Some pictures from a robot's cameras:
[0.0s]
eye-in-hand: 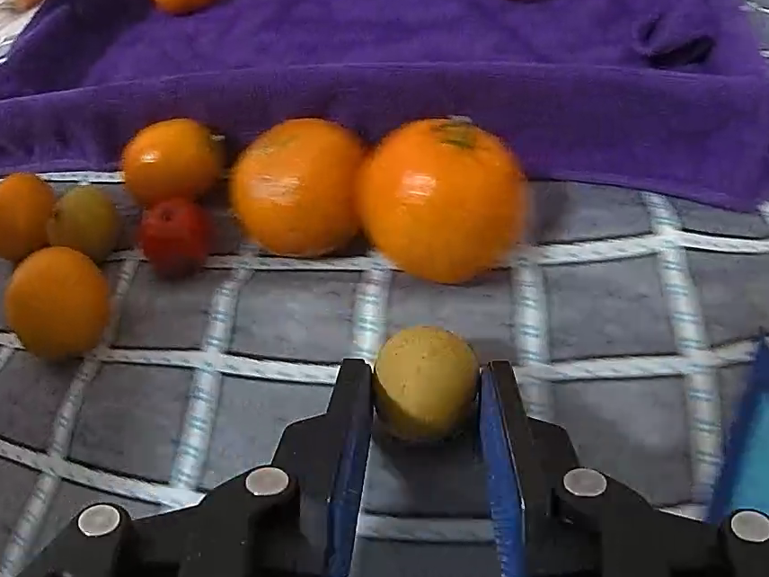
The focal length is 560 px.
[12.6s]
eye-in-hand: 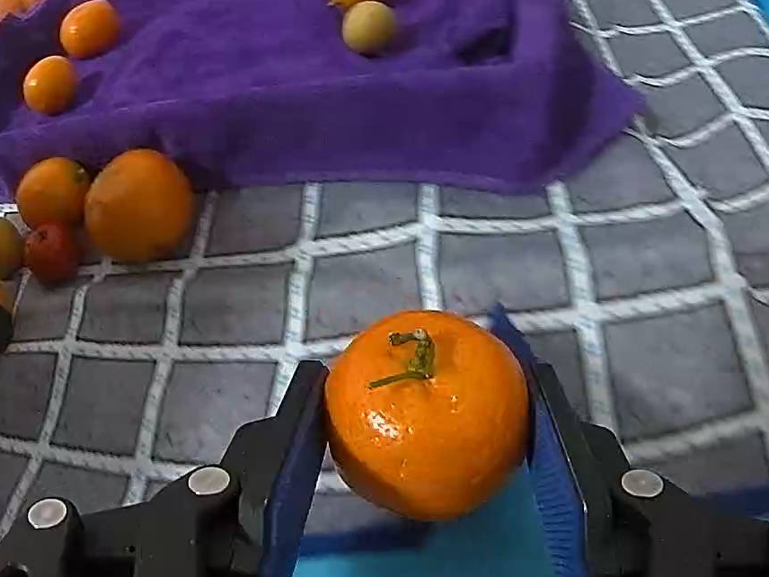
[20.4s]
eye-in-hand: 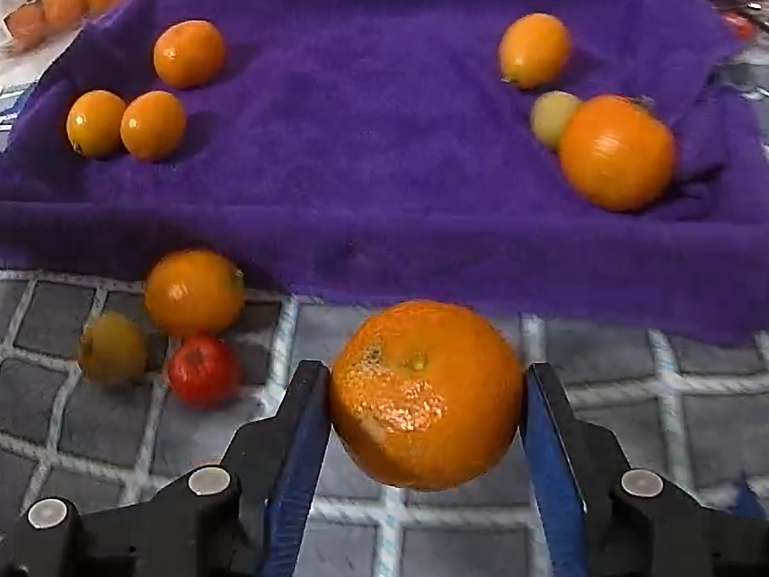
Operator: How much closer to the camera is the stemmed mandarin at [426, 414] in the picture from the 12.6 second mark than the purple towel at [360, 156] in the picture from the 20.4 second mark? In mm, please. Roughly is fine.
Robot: 140 millimeters
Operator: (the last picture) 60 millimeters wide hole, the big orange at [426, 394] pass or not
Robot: yes
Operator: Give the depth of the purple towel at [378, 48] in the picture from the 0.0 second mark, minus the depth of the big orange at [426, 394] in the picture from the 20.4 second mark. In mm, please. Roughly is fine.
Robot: 125 millimeters
